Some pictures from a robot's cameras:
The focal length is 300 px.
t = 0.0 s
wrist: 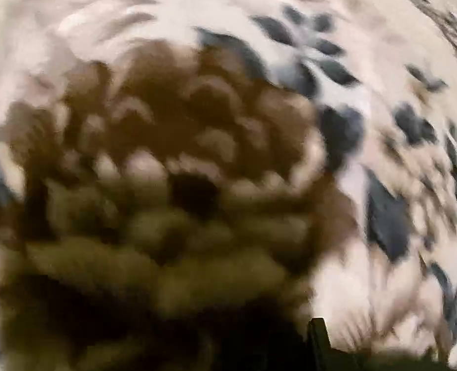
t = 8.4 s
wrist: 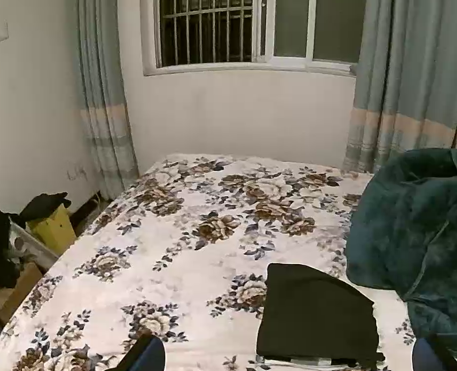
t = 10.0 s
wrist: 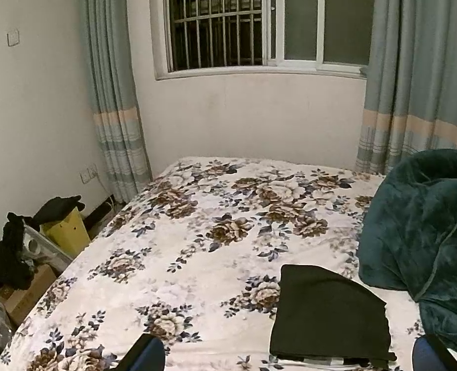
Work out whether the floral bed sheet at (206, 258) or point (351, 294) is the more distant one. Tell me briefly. Farther: the floral bed sheet at (206, 258)
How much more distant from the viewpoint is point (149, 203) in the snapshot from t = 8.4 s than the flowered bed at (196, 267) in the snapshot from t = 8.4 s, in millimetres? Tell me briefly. 338 millimetres behind.
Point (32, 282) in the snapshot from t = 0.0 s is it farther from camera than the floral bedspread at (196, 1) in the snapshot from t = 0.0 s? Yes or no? no
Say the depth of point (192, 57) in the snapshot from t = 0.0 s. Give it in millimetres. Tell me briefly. That's 123 millimetres.
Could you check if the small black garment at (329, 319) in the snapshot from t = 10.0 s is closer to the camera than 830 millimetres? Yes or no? yes
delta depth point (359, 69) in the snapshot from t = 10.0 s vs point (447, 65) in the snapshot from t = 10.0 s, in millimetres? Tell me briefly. Something like 320 millimetres.
